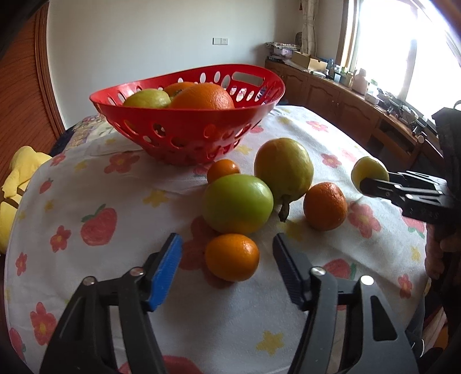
* **3D distance between the small orange near (232, 260) and the tangerine near (223, 170):** 3.5 inches
* **true width of the small orange near (232, 260):** 1.5 inches
* **camera depth of the tangerine near (223, 170):** 6.6 inches
